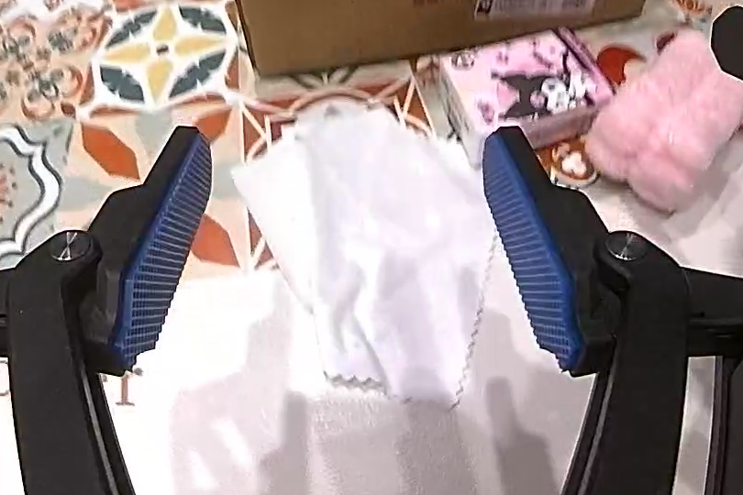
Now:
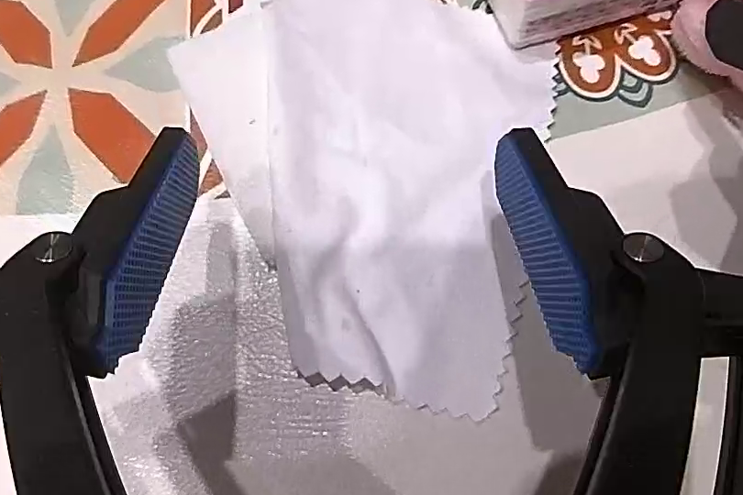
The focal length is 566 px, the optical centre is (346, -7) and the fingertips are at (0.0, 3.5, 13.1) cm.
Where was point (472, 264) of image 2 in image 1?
[444, 310]
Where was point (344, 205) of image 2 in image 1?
[355, 272]
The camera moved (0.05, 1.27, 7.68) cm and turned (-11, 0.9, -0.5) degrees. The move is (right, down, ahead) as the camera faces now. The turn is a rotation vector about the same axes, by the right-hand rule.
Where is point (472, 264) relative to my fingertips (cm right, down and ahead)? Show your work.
Same point in image 1: (444, 310)
Lens distortion: too large to triangulate
Estimated depth ≈ 12.6 cm
Right of the camera ≈ 3.1 cm
Down from the camera ≈ 6.7 cm
Offset = (right, down, depth) - fingertips = (3.1, 6.7, 12.6) - (0.0, 3.5, 13.1) = (3.1, 3.2, -0.5) cm
Between the fingers? no
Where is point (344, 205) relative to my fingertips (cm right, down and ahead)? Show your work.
Same point in image 1: (355, 272)
Lens distortion: too large to triangulate
Estimated depth ≈ 13.9 cm
Right of the camera ≈ 0.0 cm
Down from the camera ≈ 5.5 cm
Offset = (right, down, depth) - fingertips = (0.0, 5.5, 13.9) - (0.0, 3.5, 13.1) = (0.0, 2.0, 0.8) cm
Between the fingers? no
